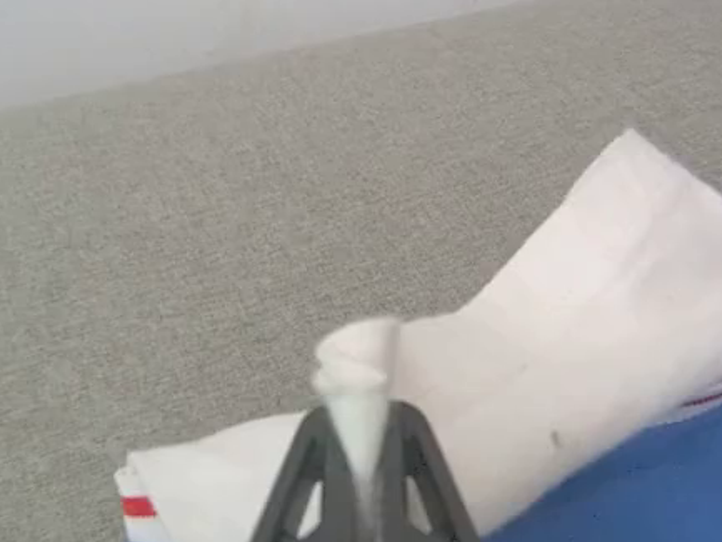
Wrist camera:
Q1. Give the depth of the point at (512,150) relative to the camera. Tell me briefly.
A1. The camera is separated from the point at (512,150) by 30.0cm.

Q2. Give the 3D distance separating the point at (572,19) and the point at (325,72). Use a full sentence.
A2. distance from the point at (572,19) to the point at (325,72) is roughly 11.5cm

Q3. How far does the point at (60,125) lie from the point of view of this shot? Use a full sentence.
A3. From the look of it, the point at (60,125) is 33.3cm from the camera.

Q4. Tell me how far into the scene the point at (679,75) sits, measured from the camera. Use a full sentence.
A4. From the viewpoint of this photo, the point at (679,75) is 32.9cm away.

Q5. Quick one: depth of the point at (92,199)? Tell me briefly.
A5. The point at (92,199) sits 29.7cm from the camera.

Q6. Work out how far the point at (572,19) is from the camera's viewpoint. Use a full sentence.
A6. The distance between the lens and the point at (572,19) is 36.8cm.

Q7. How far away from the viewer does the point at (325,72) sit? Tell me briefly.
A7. The point at (325,72) lies at roughly 34.7cm from the camera.

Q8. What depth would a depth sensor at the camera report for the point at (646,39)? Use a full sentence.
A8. The distance from the camera to the point at (646,39) comes out to 35.3cm.

